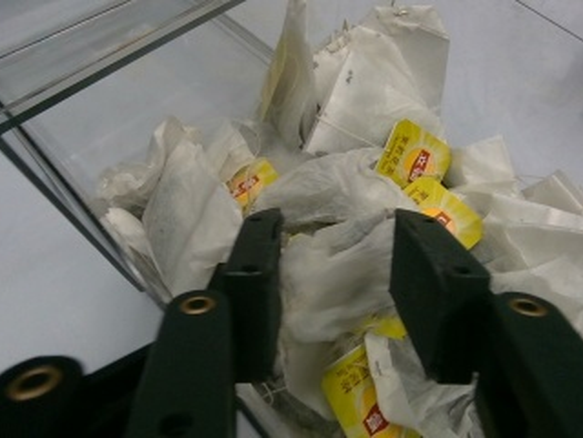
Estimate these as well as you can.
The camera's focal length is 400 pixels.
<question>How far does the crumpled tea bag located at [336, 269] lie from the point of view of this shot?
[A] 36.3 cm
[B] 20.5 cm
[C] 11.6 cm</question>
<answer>[C]</answer>
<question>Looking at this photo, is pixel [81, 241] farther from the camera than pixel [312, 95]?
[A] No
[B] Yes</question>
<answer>[B]</answer>
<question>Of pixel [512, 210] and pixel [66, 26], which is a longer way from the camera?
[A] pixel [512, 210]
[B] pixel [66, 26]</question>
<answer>[B]</answer>
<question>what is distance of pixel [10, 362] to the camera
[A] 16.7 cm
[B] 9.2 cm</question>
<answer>[A]</answer>
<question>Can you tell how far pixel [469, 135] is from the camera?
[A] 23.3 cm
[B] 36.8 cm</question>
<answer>[A]</answer>
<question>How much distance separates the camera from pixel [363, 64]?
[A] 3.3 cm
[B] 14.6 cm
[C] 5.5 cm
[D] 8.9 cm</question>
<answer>[B]</answer>
